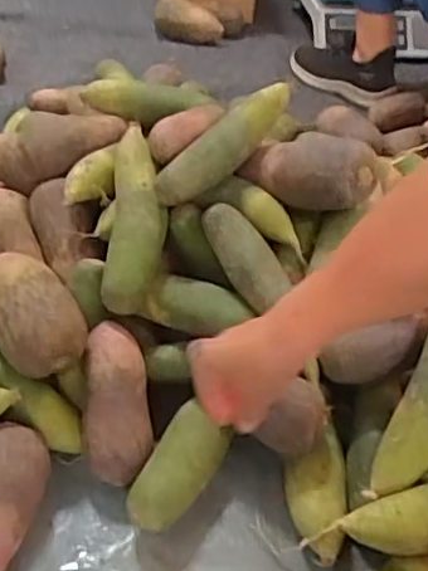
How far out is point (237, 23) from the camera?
1.579 metres

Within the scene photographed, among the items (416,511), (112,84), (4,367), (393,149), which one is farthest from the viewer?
(393,149)

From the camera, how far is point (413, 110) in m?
1.272

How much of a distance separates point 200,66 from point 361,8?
35.7 cm

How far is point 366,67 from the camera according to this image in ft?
4.503

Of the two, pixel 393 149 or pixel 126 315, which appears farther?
pixel 393 149

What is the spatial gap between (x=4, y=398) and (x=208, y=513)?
0.760 feet

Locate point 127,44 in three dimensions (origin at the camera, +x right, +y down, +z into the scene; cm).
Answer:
(-18.6, -51.8, 149.6)

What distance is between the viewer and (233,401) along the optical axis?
0.536 meters

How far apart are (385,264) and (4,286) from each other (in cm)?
42.6

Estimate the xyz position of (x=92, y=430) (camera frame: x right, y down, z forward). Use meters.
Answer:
(-0.120, 0.144, 0.685)

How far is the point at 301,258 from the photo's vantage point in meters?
0.768

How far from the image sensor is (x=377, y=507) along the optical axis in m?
0.639

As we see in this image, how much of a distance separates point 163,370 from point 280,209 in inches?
8.53

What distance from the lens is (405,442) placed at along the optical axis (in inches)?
25.72

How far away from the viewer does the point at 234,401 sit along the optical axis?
535mm

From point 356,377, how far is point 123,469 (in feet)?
0.833

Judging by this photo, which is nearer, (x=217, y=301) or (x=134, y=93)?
(x=217, y=301)

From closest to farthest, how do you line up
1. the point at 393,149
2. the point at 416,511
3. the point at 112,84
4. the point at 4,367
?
the point at 416,511
the point at 4,367
the point at 112,84
the point at 393,149

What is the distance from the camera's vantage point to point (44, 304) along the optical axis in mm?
685

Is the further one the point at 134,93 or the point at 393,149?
the point at 393,149

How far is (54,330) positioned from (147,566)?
0.241 meters

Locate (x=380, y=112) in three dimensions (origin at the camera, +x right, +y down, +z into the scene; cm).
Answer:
(30.3, -31.6, 129.2)
